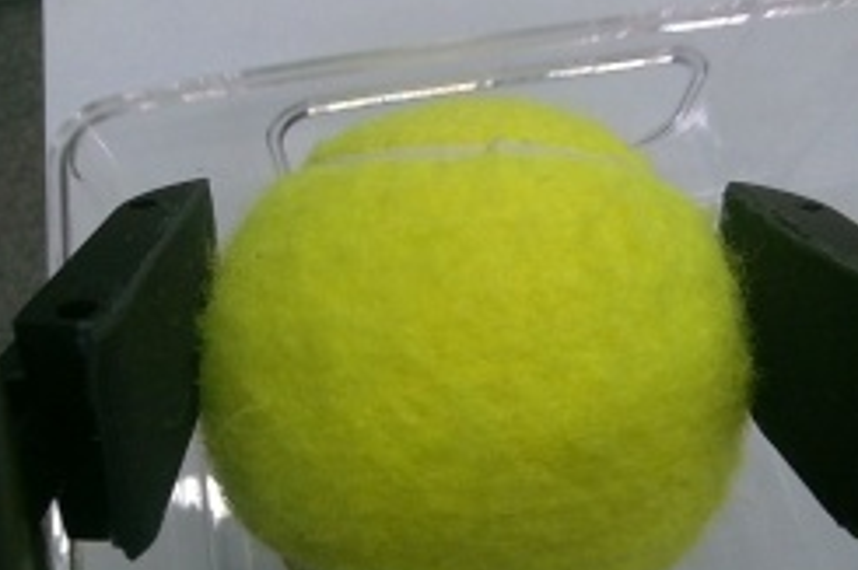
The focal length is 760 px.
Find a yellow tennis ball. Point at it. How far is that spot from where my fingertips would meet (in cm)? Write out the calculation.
Where the fingertips would meet: at (449, 267), depth ≈ 10.8 cm
Yellow tennis ball: at (471, 382), depth ≈ 8.0 cm
Ahead = object depth - fingertip depth = 8.0 - 10.8 = -2.8 cm
Right of the fingertips ≈ 0.1 cm
Down from the fingertips ≈ 1.3 cm
Distance = sqrt(ahead^2 + right^2 + down^2) = sqrt((-2.8)^2 + 0.1^2 + 1.3^2) = 3.1 cm
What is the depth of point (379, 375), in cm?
8.2
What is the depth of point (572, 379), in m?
0.081
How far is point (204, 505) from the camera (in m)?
0.174
